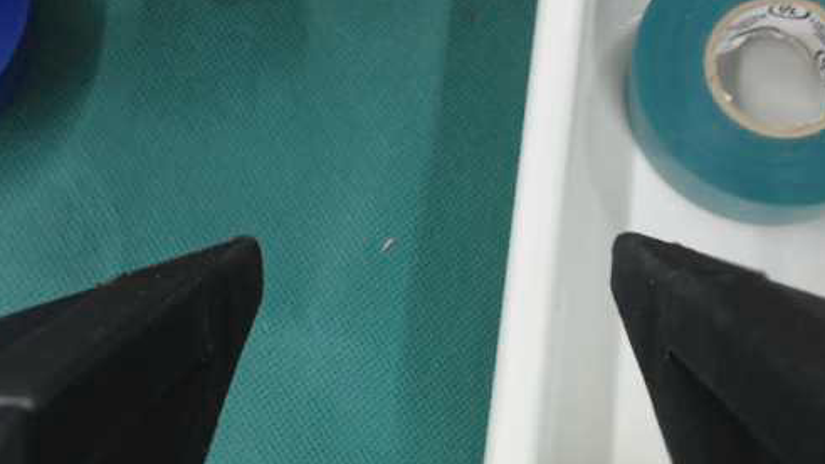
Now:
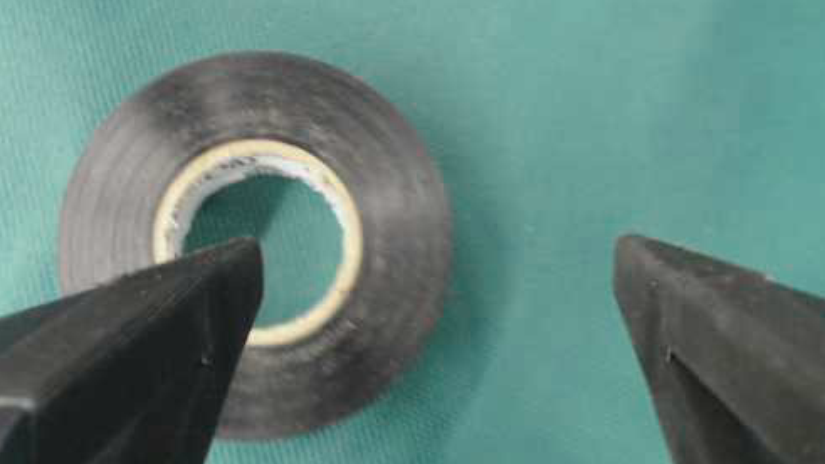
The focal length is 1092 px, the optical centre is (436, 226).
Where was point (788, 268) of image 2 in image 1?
out of view
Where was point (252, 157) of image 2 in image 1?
out of view
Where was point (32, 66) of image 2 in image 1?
out of view
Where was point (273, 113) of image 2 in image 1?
out of view
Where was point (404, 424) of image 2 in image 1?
out of view
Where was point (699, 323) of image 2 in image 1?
on the gripper
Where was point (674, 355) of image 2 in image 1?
on the gripper
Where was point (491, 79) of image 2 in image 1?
out of view
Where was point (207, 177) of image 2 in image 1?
out of view
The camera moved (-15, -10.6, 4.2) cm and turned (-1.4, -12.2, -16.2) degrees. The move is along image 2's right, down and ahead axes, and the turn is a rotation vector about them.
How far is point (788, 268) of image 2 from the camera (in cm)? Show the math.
Match in image 1: out of view, so can't triangulate
Depth ~ 22.1 cm
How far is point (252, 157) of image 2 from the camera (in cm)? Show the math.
Match in image 1: out of view, so can't triangulate
Depth ~ 20.4 cm
